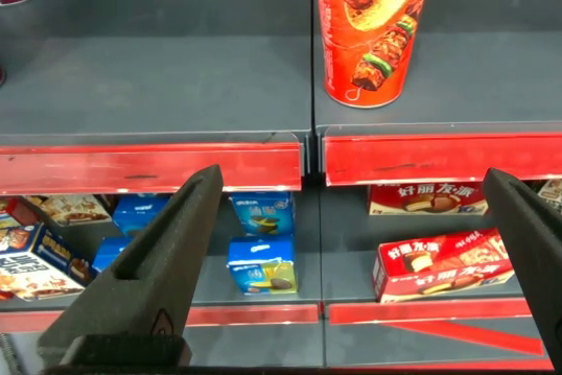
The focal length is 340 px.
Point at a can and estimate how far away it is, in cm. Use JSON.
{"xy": [370, 26], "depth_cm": 23.4}
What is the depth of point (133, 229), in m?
0.560
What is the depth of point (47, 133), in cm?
26.2
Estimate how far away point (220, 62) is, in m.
0.320
